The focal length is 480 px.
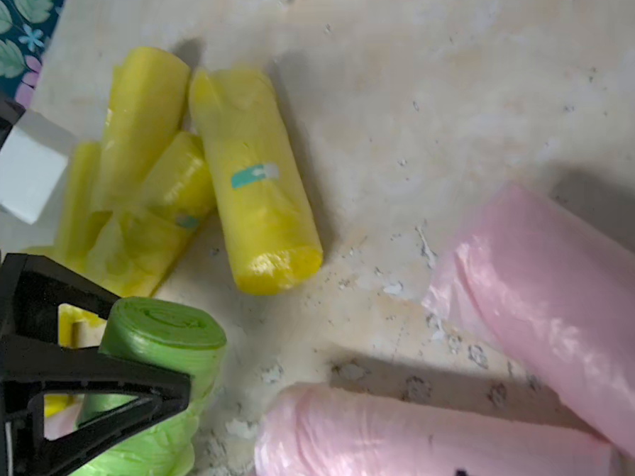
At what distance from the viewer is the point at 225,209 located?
0.27m

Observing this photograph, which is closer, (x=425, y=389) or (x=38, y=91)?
(x=425, y=389)

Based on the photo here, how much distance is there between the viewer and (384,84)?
28.8 centimetres

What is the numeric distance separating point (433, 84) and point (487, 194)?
7.0 cm

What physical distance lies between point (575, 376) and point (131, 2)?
1.763 ft

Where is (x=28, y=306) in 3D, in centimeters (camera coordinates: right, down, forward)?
(-12.9, 2.9, 20.1)

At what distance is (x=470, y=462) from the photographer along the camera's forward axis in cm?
16.9

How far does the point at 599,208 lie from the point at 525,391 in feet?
0.26

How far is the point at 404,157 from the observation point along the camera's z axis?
0.878 feet

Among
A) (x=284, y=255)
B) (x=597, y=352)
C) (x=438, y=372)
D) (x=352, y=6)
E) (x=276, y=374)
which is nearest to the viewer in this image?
(x=597, y=352)

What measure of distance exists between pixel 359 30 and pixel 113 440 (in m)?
0.26

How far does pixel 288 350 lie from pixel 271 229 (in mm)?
71

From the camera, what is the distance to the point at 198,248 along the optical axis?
0.34 metres

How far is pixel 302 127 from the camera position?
0.32 m

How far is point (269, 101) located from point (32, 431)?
212 millimetres

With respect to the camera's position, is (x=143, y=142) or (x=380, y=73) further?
(x=143, y=142)

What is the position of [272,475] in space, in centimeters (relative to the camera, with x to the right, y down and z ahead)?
(-2.0, 9.5, 20.5)

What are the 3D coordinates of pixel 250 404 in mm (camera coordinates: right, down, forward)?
(-41, 93, 284)

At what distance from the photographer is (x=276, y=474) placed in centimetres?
20.3

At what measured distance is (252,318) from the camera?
0.981ft

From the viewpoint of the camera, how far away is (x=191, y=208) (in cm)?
31.2

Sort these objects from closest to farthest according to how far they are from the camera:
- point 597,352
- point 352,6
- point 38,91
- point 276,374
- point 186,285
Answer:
point 597,352 < point 276,374 < point 352,6 < point 186,285 < point 38,91

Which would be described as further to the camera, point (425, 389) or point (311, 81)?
point (311, 81)
